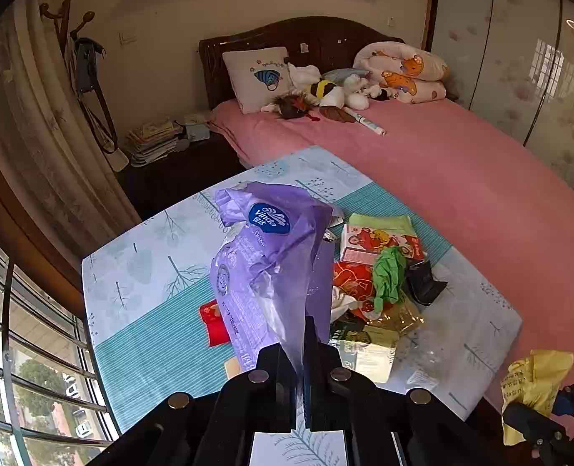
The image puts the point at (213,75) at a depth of 1.32 m.
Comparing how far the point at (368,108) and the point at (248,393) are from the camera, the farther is the point at (368,108).
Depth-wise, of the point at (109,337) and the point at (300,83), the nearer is the point at (109,337).
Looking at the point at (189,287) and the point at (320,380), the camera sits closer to the point at (320,380).
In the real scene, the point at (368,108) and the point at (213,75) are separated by 0.95 m, point to point.
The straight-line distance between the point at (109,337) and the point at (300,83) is 1.49 m.
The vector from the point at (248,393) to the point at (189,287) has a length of 0.40 m.
